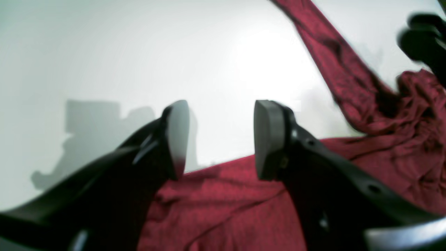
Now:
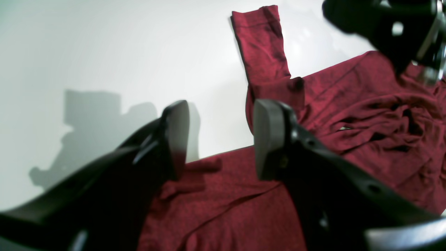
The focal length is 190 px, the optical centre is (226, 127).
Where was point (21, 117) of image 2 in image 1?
[23, 123]
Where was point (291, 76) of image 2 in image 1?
moved
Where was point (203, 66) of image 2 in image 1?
[202, 72]
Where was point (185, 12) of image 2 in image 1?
[185, 20]
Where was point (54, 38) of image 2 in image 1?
[57, 46]
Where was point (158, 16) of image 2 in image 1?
[157, 25]
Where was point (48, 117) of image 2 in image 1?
[49, 123]
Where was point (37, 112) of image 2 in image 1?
[39, 118]
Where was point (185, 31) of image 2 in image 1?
[184, 39]
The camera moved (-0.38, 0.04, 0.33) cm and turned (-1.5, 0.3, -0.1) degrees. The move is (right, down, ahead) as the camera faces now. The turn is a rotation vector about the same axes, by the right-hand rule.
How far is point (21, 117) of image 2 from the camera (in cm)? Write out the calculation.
Match in image 1: (23, 123)
Lens distortion: too large to triangulate
Estimated depth ≈ 17.2 cm
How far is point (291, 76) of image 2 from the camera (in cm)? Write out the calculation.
Match in image 1: it moved, so can't triangulate
Estimated depth ≈ 26.1 cm
